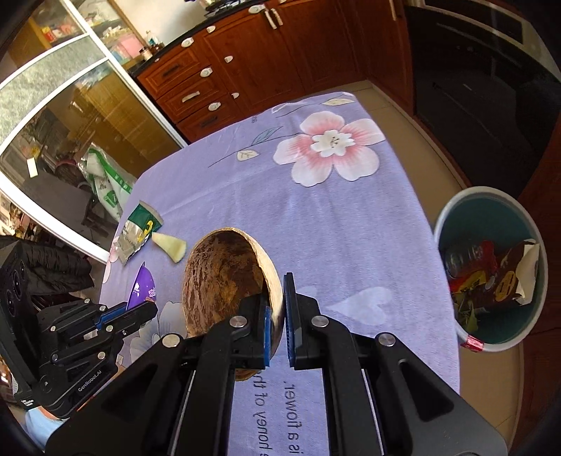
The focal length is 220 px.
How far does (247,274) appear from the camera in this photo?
0.15m

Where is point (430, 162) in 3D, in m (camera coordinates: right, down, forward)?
(0.642, -0.264, 0.710)

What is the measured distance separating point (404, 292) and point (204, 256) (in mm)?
175

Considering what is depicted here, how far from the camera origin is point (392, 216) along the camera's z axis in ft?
0.67

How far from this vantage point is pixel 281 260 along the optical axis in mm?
231

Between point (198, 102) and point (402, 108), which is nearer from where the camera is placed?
point (402, 108)

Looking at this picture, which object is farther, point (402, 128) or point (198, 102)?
point (198, 102)

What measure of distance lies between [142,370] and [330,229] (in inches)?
8.24

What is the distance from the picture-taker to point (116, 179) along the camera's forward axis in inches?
32.96

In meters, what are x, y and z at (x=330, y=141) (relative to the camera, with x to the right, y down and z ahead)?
(0.077, -0.122, 0.291)

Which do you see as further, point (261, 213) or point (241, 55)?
point (241, 55)

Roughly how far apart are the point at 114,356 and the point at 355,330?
0.646ft

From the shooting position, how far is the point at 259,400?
0.525 ft

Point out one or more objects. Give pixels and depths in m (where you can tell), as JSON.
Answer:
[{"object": "brown half coconut shell", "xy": [224, 276], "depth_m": 0.157}, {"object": "round bin", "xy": [491, 196]}, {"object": "plastic bag", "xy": [105, 182], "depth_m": 0.916}, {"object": "purple flowered tablecloth", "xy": [333, 228], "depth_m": 0.225}]

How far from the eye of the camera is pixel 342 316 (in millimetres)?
178

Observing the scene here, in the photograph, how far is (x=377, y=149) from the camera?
0.832 feet

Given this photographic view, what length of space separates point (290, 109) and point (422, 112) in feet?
2.34

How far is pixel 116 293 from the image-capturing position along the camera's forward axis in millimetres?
318
